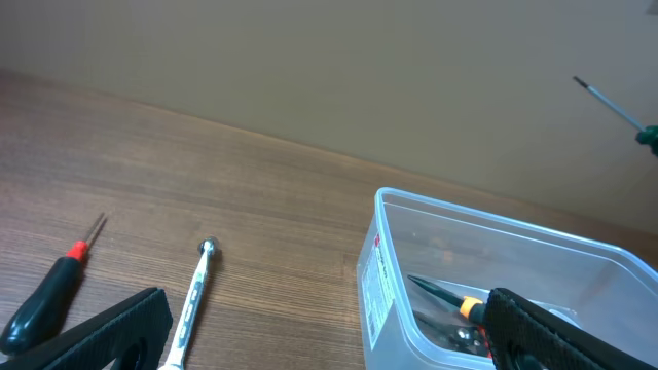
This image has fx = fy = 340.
the container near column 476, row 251 L/R of the jaws = Right.
gripper line to the screwdriver near column 33, row 327, vertical (wrist cam) = Down 10 centimeters.
jaw tip to the wrench distance = 25 centimeters.
hand lateral shift for the screwdriver near column 33, row 327 = Left 19 centimeters.
forward gap from the fingertips along the gripper's pointing direction to the container = 23 centimeters.
forward distance from fingertips along the gripper's pointing direction to the screwdriver near column 33, row 327 = 8 centimeters.
